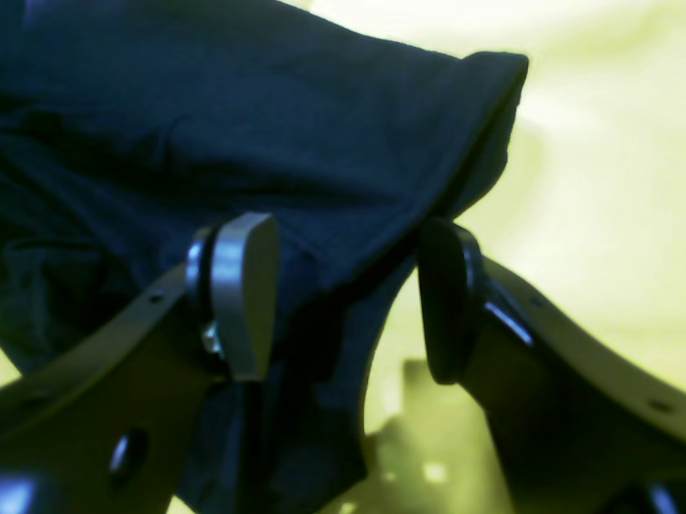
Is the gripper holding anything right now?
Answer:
No, its jaws are open and it doesn't appear to be gripping anything.
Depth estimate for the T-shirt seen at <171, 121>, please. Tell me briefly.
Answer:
Close to 15.2 cm.
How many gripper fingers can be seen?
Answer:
Two fingers
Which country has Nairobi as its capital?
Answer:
Kenya
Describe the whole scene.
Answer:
A piece of dark navy fabric, possibly a garment, lies folded and wrinkled on a pale yellowish surface. Parts of a dark robot gripper show in the lower part of the view, and the surface to the right is mostly bare and brightly lit.
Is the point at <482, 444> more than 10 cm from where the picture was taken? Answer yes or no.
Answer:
yes
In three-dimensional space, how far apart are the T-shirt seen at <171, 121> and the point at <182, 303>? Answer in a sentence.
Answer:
They're about 9.8 cm apart.
